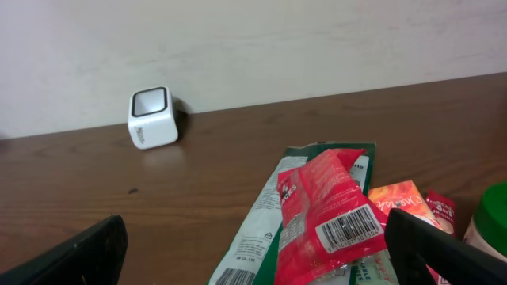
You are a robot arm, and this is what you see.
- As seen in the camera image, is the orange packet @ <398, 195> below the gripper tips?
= Nope
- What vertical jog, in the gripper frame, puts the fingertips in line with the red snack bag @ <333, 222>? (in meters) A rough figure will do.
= down 0.06
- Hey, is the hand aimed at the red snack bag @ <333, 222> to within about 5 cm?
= Nope
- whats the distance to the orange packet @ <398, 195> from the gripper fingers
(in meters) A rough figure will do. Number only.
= 0.23
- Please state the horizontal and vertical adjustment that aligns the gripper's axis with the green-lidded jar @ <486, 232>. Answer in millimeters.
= right 174 and down 69
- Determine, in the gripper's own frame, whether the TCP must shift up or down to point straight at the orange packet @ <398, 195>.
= down
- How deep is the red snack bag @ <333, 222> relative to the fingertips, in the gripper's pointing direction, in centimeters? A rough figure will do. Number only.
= 8
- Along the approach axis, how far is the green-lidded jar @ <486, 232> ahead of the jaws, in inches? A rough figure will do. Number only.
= 3
